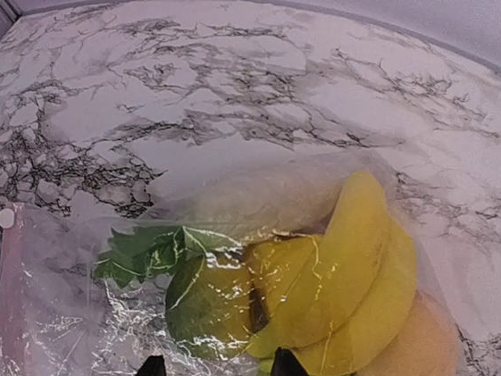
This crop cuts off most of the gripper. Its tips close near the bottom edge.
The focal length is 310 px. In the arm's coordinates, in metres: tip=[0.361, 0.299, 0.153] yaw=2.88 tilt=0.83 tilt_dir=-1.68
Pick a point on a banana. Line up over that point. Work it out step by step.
Banana: pixel (350, 347)
Where the gripper would land: (239, 346)
Error right in the image ≈ 0.060 m
Error up in the image ≈ -0.003 m
Image right, in the arm's axes = (cos(yaw), sin(yaw)) = (cos(2.88), sin(2.88)) = (-0.966, 0.259)
Image up, in the arm's axes = (-sin(yaw), cos(yaw)) = (-0.259, -0.966)
Move = error right × image right + error up × image up = 0.060 × (-0.966, 0.259) + (-0.003) × (-0.259, -0.966) = (-0.057, 0.018) m
New position = tip + move = (0.361, 0.299) + (-0.057, 0.018) = (0.304, 0.317) m
Length of the move = √((-0.057)² + 0.018²) = 0.060 m
Lined up before moving (within 0.02 m)? 0.060 ≥ 0.02, so no
